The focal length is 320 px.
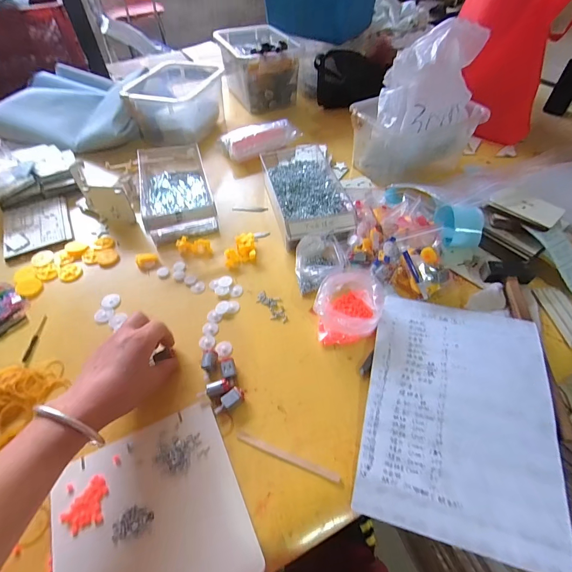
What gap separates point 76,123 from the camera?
87.0 centimetres

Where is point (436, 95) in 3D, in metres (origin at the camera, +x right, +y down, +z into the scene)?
(0.271, -0.344, 0.583)

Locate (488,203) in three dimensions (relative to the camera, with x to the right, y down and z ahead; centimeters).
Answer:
(32.8, -13.4, 52.2)

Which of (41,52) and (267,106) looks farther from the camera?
(41,52)

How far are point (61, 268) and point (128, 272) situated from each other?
11.7cm

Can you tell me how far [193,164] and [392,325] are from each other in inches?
22.30

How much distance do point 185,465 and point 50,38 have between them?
1604mm

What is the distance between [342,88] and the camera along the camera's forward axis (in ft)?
3.010

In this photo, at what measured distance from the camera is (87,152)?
0.768 m

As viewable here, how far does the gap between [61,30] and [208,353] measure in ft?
4.916

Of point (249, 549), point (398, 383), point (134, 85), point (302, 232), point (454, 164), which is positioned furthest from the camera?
point (134, 85)

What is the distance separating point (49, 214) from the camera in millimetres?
637

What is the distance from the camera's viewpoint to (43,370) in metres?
0.431

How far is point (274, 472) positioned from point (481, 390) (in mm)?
263

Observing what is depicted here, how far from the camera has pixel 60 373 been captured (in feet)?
1.413

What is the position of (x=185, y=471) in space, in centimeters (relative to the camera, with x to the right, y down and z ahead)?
(-10.9, 20.1, 34.8)

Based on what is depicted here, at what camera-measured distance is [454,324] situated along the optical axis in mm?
449

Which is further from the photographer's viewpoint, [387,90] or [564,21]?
[564,21]

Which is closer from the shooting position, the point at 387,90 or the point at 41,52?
the point at 387,90

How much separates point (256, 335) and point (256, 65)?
2.465 feet

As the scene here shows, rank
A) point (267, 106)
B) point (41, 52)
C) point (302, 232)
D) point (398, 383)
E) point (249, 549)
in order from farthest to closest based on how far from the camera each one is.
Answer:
point (41, 52) → point (267, 106) → point (302, 232) → point (398, 383) → point (249, 549)

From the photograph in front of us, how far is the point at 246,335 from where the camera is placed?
458mm

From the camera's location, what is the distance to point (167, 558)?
1.008 feet
